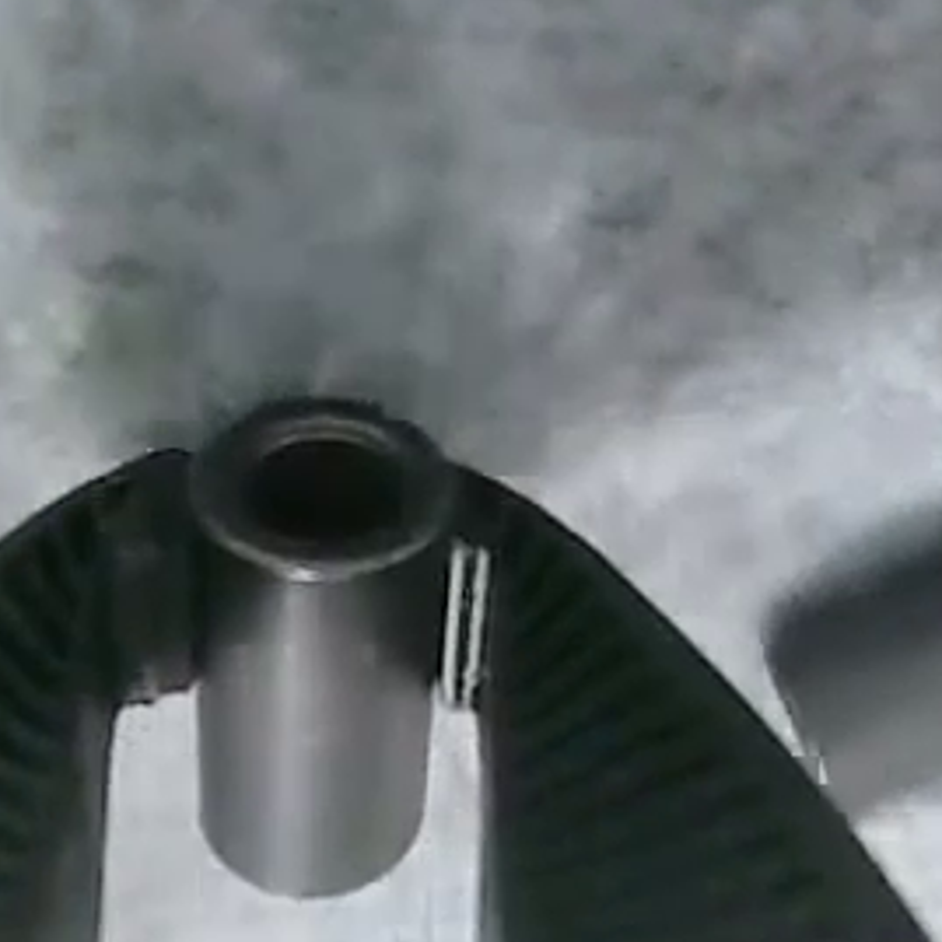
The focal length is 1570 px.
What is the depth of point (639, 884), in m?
0.09
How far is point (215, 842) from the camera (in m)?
0.13
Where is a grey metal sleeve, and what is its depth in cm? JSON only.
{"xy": [320, 499], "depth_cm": 11.9}
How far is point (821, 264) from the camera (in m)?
0.12
